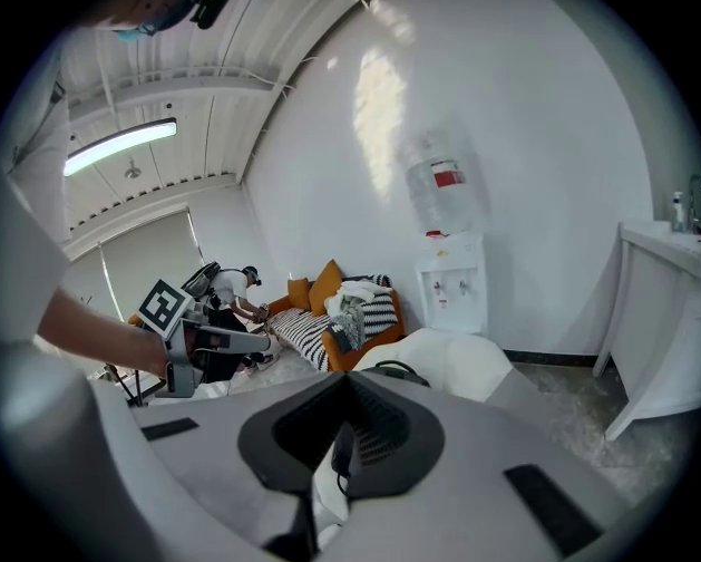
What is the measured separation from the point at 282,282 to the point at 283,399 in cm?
292.4

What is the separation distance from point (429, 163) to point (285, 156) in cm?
169.9

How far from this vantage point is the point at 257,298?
272.5 cm

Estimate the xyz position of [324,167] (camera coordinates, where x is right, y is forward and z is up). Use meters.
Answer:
(-0.217, 1.280, 0.967)

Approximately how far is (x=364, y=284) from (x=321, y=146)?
1222 mm

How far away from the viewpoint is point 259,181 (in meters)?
2.159

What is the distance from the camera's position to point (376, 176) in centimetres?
101.7

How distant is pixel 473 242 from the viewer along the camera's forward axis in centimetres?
53.7

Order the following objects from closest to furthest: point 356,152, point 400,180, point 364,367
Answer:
point 364,367
point 400,180
point 356,152

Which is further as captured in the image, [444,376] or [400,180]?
[400,180]

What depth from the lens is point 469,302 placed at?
623 millimetres

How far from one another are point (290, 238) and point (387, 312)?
1595 millimetres

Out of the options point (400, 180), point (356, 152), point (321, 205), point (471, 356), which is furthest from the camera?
point (321, 205)

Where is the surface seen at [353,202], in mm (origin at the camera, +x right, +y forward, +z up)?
(26, 1224, 602)

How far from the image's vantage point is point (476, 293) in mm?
589

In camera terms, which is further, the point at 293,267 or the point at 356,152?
the point at 293,267

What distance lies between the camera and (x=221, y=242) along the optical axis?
2391 millimetres

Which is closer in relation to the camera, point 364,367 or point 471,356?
point 471,356

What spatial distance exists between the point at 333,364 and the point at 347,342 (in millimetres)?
168

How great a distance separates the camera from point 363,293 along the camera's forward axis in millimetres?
1072

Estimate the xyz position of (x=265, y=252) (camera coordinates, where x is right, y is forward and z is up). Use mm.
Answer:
(-1531, 2841, 522)

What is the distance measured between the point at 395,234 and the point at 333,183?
0.686m

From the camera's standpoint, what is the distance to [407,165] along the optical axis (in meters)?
0.639
